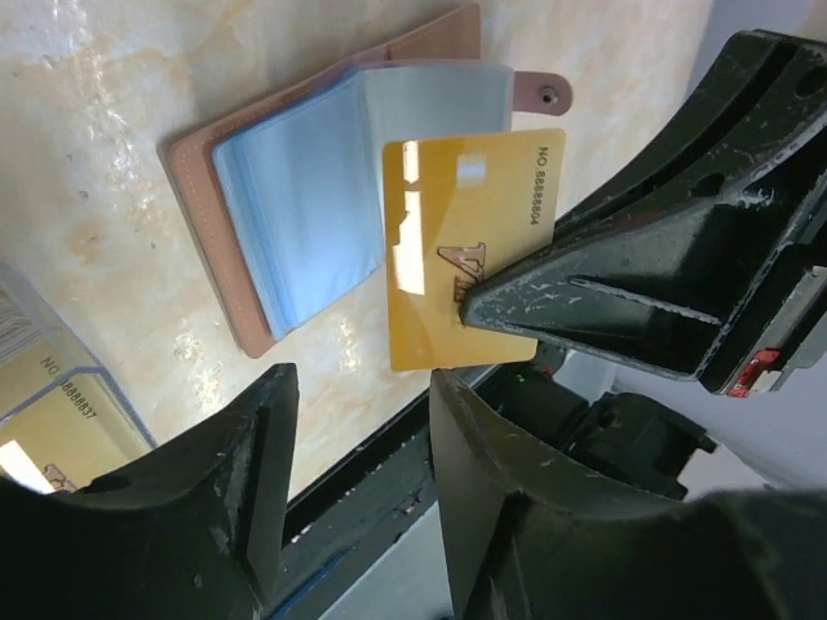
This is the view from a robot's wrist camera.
Input: Estimate the distance between the fingertips and the yellow credit card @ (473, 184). (in inches) Number only.
Output: 2.7
Input: Along the gripper's forward direction, how far do the fingertips have left to the wallet @ (443, 39) in inches? Number only.
Output: 6.8
Input: Relative to the gripper, how far over to the left or right is the wallet @ (443, 39) in inches? Number only. Use signs: + is right.
Output: 1.5
